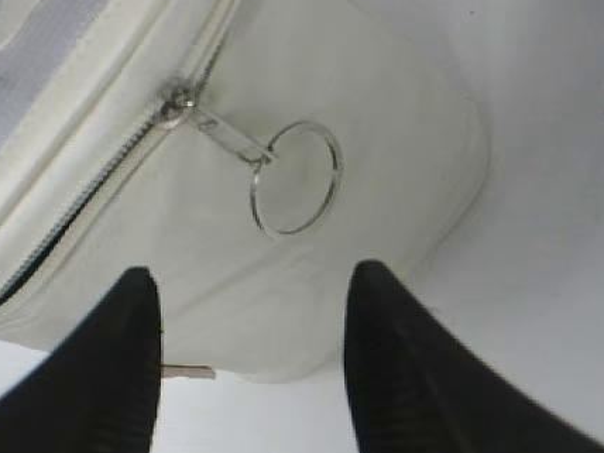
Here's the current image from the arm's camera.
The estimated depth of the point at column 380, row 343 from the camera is 97 millimetres.
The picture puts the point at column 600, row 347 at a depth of 192 millimetres.
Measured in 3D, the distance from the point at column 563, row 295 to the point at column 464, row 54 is 88 millimetres.
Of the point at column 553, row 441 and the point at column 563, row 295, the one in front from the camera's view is the point at column 553, row 441.
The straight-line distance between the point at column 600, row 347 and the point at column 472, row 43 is 107 millimetres.
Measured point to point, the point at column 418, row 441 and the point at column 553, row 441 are 15 millimetres apart.
